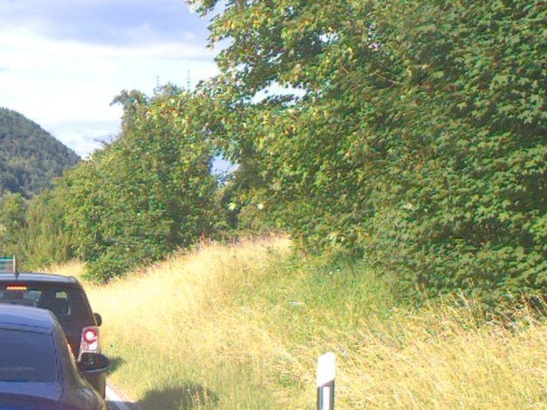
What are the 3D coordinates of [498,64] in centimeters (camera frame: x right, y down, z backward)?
(269, -161, -1745)

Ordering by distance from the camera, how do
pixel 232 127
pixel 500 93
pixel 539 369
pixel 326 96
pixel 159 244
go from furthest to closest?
pixel 159 244 > pixel 232 127 > pixel 326 96 > pixel 500 93 > pixel 539 369

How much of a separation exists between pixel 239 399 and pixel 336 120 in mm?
9593

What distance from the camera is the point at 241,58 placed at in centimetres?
2687

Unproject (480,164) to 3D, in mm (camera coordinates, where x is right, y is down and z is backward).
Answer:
(2700, -495, -18920)

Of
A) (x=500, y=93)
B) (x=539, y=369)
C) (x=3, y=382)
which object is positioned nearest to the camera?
(x=3, y=382)

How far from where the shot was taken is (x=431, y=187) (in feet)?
58.5

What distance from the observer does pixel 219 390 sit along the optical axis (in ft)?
54.6

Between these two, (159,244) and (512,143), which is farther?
(159,244)

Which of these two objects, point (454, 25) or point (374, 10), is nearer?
point (454, 25)

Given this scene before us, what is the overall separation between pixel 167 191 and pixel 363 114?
3439 centimetres

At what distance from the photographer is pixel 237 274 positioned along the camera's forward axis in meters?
40.4

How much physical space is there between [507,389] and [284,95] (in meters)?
16.5

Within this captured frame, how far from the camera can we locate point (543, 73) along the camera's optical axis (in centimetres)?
1759

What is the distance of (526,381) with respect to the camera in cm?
1181

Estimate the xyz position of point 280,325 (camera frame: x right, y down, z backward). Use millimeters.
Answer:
(120, 1919, -23396)

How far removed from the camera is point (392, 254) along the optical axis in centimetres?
2162

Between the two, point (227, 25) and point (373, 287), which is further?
point (227, 25)

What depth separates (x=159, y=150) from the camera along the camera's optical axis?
5694 centimetres

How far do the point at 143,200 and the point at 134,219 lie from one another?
92cm

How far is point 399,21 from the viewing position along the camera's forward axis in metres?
20.9

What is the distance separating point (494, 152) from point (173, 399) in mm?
6688

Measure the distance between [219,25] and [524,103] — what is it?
9.35 meters
